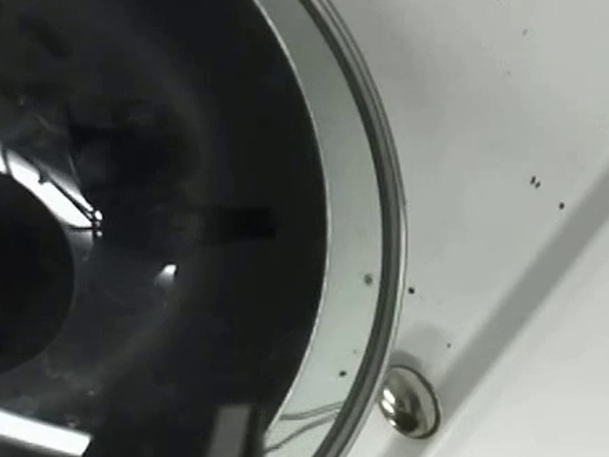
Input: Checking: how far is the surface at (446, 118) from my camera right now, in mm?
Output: Estimated at 438 millimeters.
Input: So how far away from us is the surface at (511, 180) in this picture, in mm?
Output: I'd say 448 millimeters.
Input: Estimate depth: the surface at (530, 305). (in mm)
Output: Looks like 451 millimeters.
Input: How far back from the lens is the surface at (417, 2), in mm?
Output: It's about 426 millimeters away.
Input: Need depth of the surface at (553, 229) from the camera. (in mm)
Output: 454 millimeters from the camera.
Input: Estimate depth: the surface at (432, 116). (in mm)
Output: Somewhere near 436 millimeters.
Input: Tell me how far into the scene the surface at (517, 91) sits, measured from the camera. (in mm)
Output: 441 millimeters from the camera.
